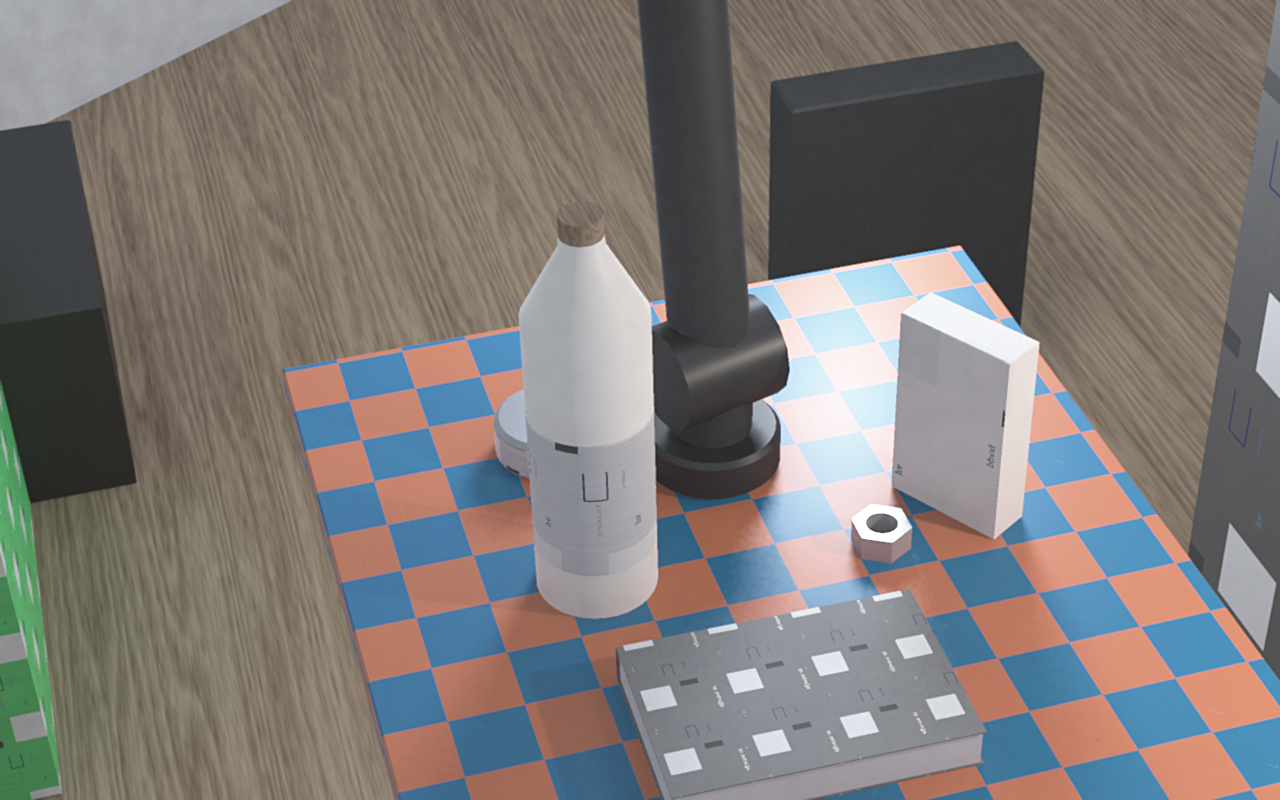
the spot at pixel [634, 575] distance from the book at [800, 704]	0.6 ft
range the bottle at [590, 424] to the nut at [881, 533]	0.9 ft
more distant of the spot at pixel [663, 315] / the book at [800, 704]	the spot at pixel [663, 315]
the nut at [881, 533] camera distance	5.5 ft
the box at [963, 414] distance to camera	5.3 ft
straight-line distance the spot at pixel [431, 766] to the box at [963, 414]	1.5 ft
estimated 3D distance, the spot at pixel [663, 315] to the spot at pixel [751, 208]	6.2 ft
